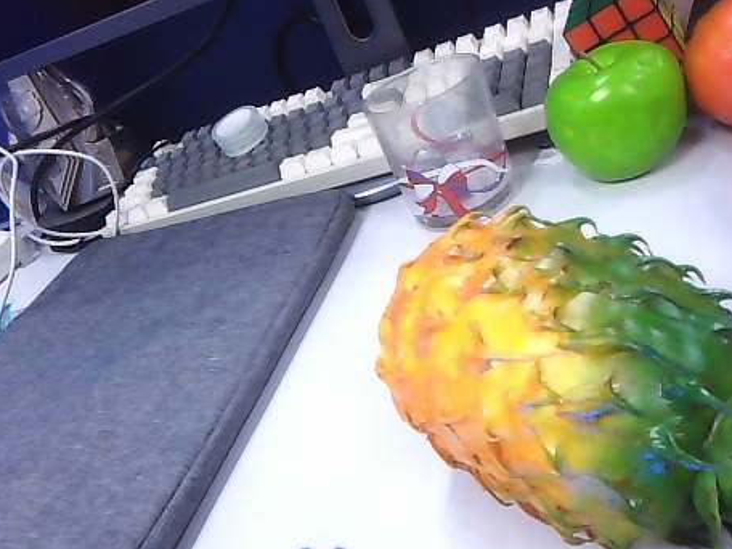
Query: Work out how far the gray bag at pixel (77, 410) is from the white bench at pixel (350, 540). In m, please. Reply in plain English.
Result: Just about 0.21 m.
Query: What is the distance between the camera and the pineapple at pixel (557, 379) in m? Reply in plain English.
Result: Maybe 0.20 m.
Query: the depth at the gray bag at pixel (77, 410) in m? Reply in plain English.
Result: Close to 0.43 m.
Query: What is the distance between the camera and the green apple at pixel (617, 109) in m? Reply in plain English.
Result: It's roughly 0.40 m from the lens.
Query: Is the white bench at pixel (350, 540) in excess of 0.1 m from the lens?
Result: Yep.
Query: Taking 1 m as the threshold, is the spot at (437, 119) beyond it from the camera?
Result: Nope.
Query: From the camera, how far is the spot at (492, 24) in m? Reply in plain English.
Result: Estimated at 0.61 m.
